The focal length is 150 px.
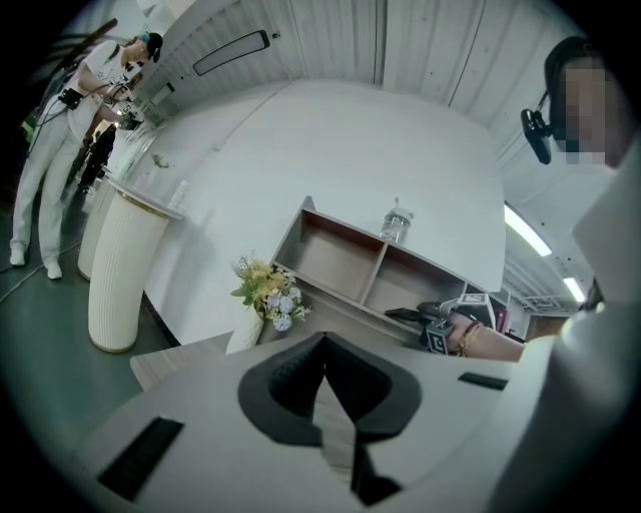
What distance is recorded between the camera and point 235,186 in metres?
0.74

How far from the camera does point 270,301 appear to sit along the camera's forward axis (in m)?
0.36

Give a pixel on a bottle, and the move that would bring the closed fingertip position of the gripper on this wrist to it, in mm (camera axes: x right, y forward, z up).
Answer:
(396,222), offset (239, 355, 169)

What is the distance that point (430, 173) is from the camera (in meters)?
0.60

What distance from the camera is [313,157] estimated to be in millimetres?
707

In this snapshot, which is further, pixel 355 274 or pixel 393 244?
pixel 355 274

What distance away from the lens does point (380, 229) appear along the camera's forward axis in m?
0.58

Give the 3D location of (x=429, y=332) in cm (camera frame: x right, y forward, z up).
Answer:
(21.6, 24.9, -15.0)

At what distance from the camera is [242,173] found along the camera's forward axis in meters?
0.76

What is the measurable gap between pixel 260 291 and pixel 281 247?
6.98 inches

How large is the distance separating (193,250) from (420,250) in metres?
1.11

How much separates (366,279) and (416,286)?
19.9 centimetres

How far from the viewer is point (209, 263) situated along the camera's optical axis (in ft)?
2.16

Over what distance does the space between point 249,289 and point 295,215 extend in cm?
27.6

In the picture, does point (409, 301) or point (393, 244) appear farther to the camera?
point (409, 301)

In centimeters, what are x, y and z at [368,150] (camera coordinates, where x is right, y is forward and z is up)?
(24.2, 67.6, 55.9)

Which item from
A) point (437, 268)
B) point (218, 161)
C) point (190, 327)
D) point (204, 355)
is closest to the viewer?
point (204, 355)

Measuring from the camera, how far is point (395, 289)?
20.78 inches
